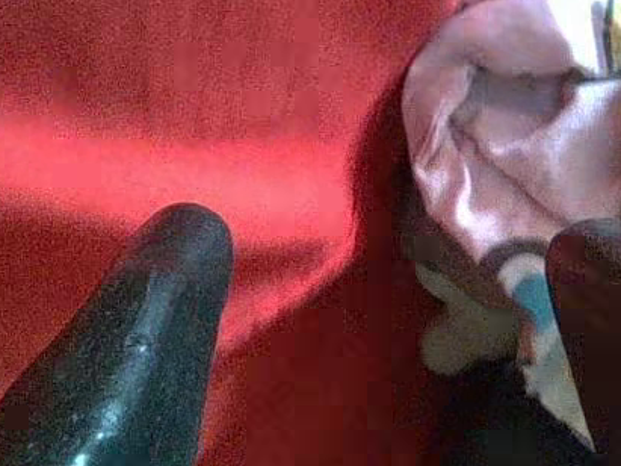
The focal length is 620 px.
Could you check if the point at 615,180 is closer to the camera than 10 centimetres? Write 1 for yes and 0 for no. 0
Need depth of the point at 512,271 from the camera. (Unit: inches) about 11 inches
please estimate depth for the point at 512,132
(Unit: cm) about 28 centimetres
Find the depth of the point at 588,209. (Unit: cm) about 27 centimetres
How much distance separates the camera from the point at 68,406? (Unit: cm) about 6 centimetres
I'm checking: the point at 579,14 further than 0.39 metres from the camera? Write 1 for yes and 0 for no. 0
